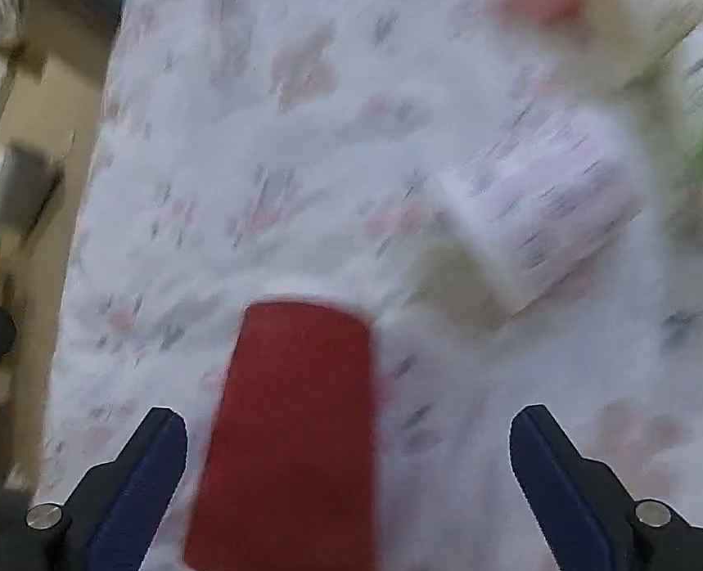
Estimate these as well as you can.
| depth reading for the spot at <511, 274> | 16.8 cm. |
| the red ribbed paper cup located at <290, 457> depth from viewpoint | 17.8 cm. |
| the spot at <676, 391> → the red ribbed paper cup located at <290, 457> length | 15.8 cm. |
| depth at the spot at <40, 346> | 120.8 cm. |
| the spot at <263, 173> to the spot at <511, 274> straight line | 18.7 cm. |
| the spot at <676, 391> or the spot at <163, 93> farther away | The spot at <163, 93>. |
| 3D dist the spot at <163, 93> to the spot at <69, 143> | 132.1 cm. |
| lens-to-spot at <263, 173> distance | 30.4 cm. |
